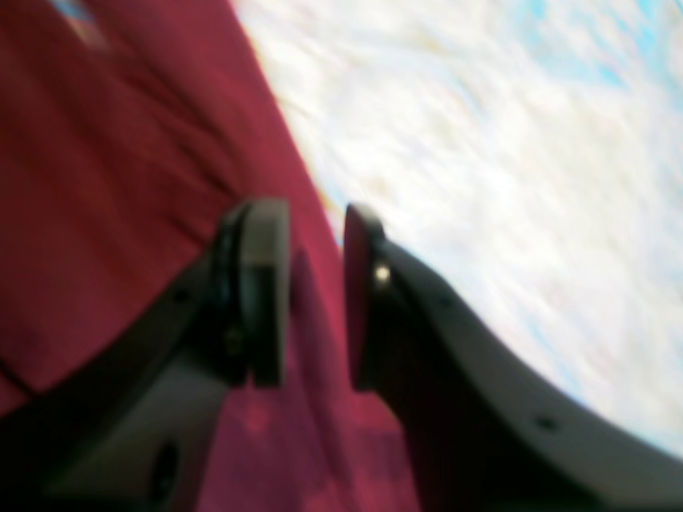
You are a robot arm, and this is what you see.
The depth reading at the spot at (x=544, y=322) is 24 centimetres.
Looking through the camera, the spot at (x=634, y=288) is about 25 centimetres away.
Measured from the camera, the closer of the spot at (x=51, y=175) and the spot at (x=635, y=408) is the spot at (x=51, y=175).
